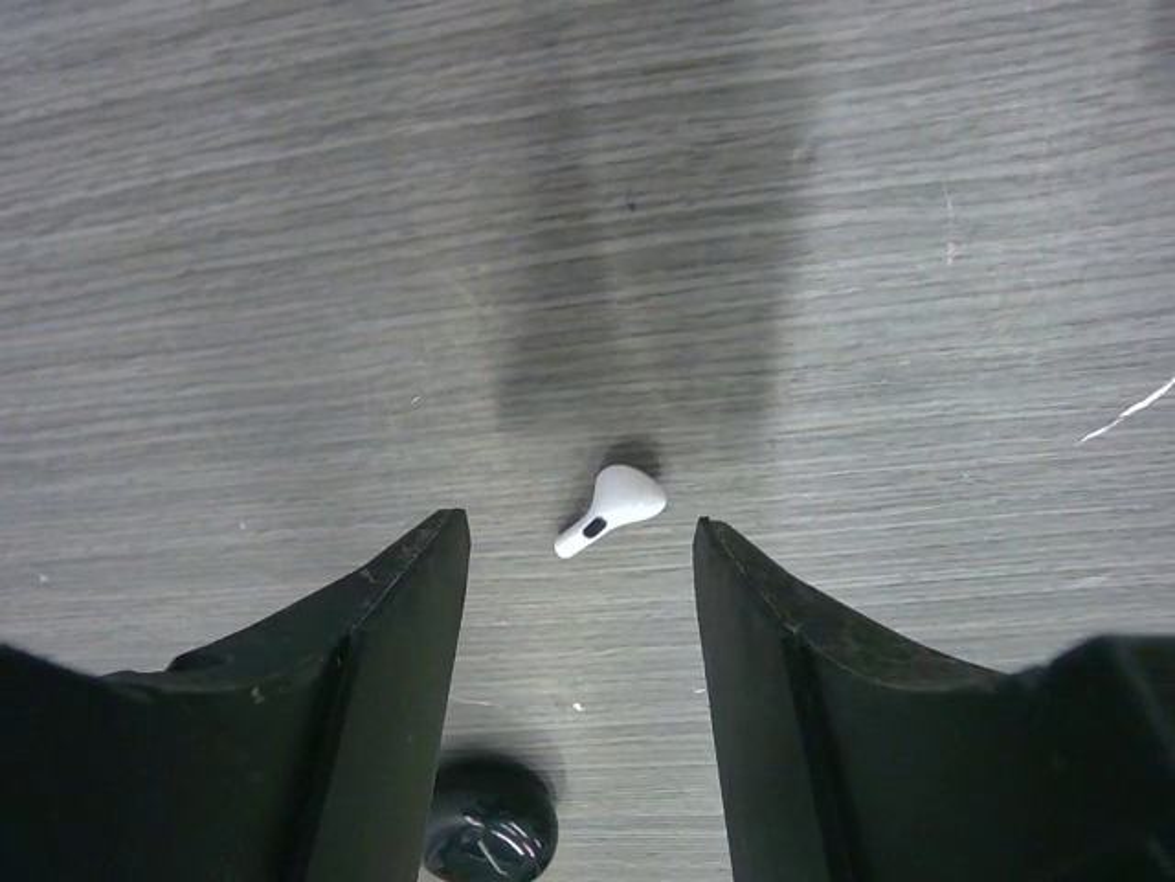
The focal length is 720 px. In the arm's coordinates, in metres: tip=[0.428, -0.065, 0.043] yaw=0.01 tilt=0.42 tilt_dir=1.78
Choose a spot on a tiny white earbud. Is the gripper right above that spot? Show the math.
Tiny white earbud: at (630, 497)
Going straight down, the gripper lands at: (586, 470)
Error right in the picture ≈ 0.010 m
Error up in the picture ≈ -0.001 m
Picture right, in the arm's axes = (cos(yaw), sin(yaw)) = (cos(0.01), sin(0.01)) = (1.000, 0.010)
Picture up, in the arm's axes = (-sin(yaw), cos(yaw)) = (-0.010, 1.000)
Move = error right × picture right + error up × picture up = 0.010 × (1.000, 0.010) + (-0.001) × (-0.010, 1.000) = (0.010, -0.001) m
Goal = tip + move = (0.428, -0.065) + (0.010, -0.001) = (0.438, -0.066) m
Distance to move = √(0.010² + (-0.001)²) = 0.010 m
Lined up (within 0.02 m)? 0.010 < 0.02, so yes
